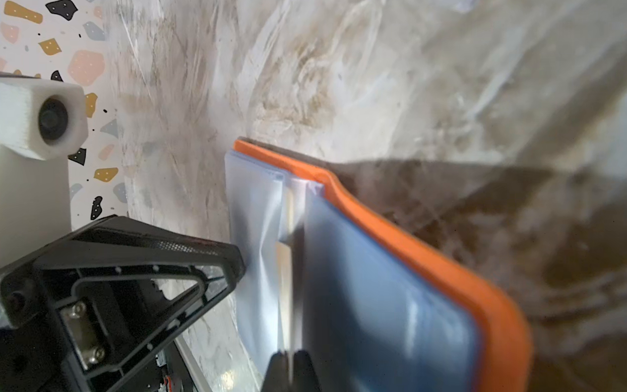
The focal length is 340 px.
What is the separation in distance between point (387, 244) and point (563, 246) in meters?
0.035

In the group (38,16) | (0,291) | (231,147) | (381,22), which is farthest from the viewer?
(38,16)

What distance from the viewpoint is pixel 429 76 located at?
79 millimetres

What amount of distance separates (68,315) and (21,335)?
0.67 inches

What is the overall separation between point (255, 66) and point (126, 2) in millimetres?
298

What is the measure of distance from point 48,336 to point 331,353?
0.125 metres

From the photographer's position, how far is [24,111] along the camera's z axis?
0.432 ft

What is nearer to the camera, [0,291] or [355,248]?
[355,248]

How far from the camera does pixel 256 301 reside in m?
0.158

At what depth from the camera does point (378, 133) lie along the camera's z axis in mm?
95

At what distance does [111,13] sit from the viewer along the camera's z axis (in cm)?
43.3

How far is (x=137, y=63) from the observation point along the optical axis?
0.342 metres

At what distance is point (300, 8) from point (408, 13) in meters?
0.046

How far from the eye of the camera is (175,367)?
1.170 feet

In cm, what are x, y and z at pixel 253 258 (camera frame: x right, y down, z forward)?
(-2.8, 2.7, 15.8)

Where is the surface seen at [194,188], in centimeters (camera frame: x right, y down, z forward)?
(-8.7, -0.5, 24.1)

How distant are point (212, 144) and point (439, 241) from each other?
152 millimetres

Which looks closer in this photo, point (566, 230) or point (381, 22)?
point (566, 230)

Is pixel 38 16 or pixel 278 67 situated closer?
pixel 278 67

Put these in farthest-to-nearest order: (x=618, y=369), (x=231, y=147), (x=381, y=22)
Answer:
(x=231, y=147), (x=381, y=22), (x=618, y=369)

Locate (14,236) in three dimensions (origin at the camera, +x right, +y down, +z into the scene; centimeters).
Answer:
(-13.8, 1.7, 14.9)

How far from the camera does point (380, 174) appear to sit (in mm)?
97

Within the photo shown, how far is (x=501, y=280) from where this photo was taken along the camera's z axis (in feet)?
0.246
